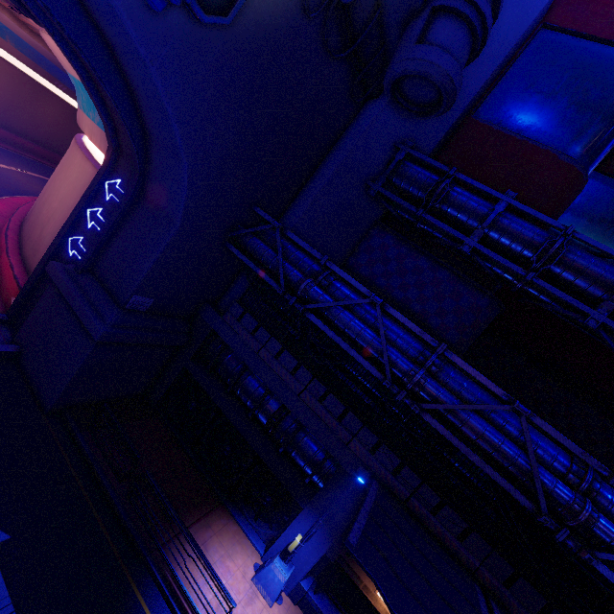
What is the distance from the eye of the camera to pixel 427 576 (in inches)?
306

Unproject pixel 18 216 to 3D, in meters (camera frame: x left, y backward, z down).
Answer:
(18.27, -19.45, -5.74)

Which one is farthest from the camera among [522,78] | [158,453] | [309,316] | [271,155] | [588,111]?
[522,78]

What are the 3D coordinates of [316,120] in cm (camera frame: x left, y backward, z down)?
(-37, -1261, -766)

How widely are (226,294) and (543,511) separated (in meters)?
13.9

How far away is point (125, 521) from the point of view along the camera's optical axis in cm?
986

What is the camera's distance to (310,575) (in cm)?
1161

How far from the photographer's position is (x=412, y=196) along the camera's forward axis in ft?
48.5

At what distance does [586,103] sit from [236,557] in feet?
79.7

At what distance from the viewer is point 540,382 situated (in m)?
18.7

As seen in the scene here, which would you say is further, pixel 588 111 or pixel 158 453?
pixel 588 111

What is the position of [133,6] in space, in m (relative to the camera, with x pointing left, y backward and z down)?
(3.75, -6.65, -6.51)

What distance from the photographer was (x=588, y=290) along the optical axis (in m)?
11.6

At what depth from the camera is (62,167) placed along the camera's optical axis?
667 inches

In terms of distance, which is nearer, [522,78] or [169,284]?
[169,284]

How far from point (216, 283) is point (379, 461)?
33.3 feet

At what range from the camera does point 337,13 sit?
984 centimetres

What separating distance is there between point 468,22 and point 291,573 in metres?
19.5

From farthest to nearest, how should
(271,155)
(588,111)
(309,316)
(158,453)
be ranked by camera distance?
1. (588,111)
2. (158,453)
3. (271,155)
4. (309,316)

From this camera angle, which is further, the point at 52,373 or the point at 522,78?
the point at 522,78

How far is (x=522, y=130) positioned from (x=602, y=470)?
14.8 metres

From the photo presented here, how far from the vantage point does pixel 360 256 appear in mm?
15844

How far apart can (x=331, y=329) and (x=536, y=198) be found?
37.6 feet
